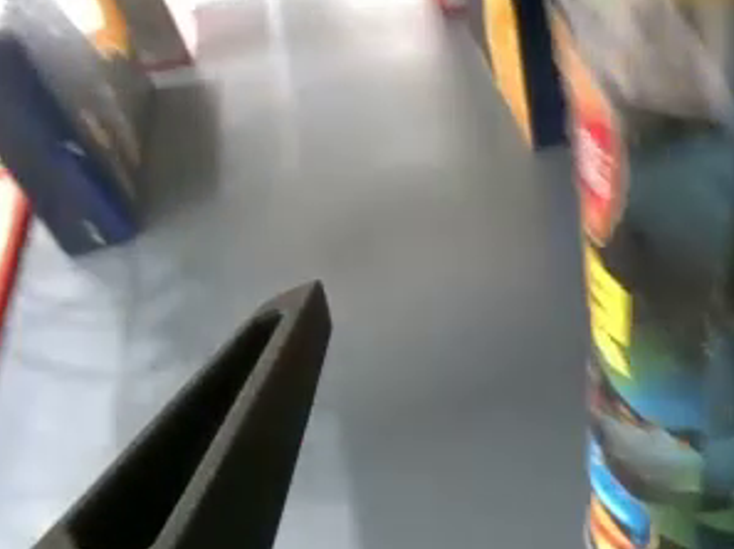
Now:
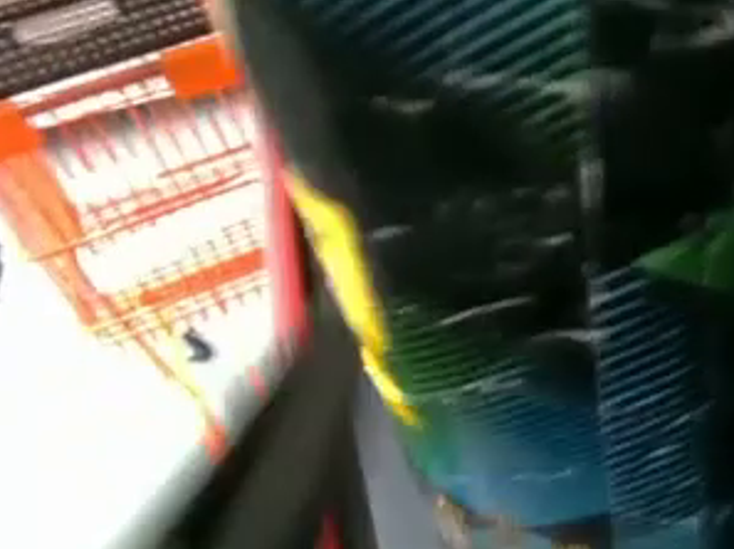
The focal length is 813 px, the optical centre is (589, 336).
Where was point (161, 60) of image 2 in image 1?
hidden
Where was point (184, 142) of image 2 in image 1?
hidden
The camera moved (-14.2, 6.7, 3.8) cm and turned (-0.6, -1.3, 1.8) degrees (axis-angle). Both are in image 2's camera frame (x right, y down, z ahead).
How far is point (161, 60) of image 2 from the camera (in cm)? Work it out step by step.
Match in image 1: hidden, so can't triangulate
Depth by eye ≈ 66.3 cm
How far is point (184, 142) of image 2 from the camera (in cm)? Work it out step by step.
Match in image 1: hidden, so can't triangulate
Depth by eye ≈ 74.5 cm
